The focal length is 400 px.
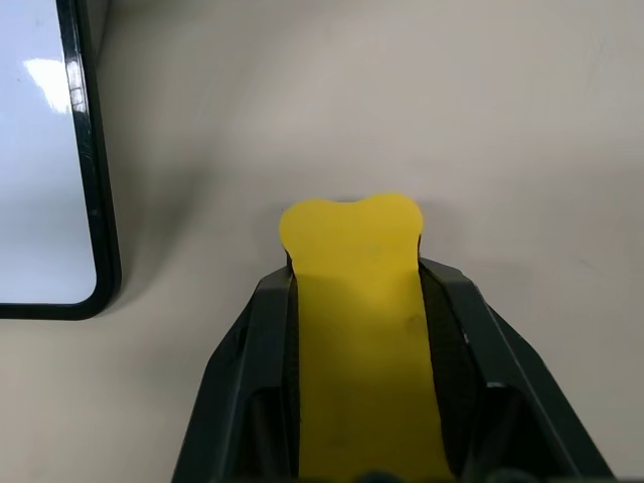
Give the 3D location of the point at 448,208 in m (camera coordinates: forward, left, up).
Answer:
(0.108, -0.036, 0.009)

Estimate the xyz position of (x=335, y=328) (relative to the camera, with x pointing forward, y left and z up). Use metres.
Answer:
(0.086, -0.004, -0.019)

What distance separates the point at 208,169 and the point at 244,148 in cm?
1.1

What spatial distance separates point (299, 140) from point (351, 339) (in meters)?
0.055

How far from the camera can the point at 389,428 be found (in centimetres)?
8.2

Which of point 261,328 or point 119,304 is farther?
point 119,304

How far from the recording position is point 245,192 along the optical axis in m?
0.108

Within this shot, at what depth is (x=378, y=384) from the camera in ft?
0.279

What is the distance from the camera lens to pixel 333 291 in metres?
0.089

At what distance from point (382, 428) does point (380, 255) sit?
3.7 cm

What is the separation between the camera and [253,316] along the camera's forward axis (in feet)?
0.245

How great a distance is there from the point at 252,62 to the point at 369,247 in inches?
2.35

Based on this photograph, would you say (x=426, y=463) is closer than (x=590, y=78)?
Yes

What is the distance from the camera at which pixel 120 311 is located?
0.346 ft

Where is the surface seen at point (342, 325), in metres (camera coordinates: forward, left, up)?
(0.087, -0.006, -0.018)

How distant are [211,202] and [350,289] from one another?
46 mm

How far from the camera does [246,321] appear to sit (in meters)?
0.076

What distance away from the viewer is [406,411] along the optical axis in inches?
3.25

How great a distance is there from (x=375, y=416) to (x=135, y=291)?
0.227ft

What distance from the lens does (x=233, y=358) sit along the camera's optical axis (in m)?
0.067
